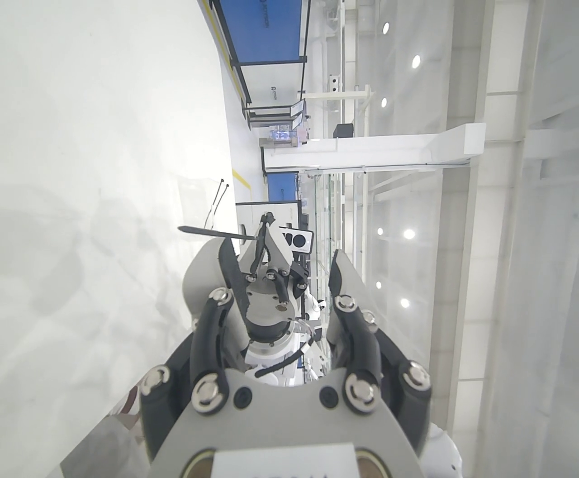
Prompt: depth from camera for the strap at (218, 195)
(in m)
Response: roughly 0.443 m

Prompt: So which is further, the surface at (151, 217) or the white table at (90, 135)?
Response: the surface at (151, 217)

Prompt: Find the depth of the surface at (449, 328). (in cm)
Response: roughly 347.4 cm

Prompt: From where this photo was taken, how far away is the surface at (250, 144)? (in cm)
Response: roughly 344.5 cm

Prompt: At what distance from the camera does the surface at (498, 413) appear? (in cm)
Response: roughly 279.7 cm

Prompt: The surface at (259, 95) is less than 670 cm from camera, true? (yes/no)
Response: yes

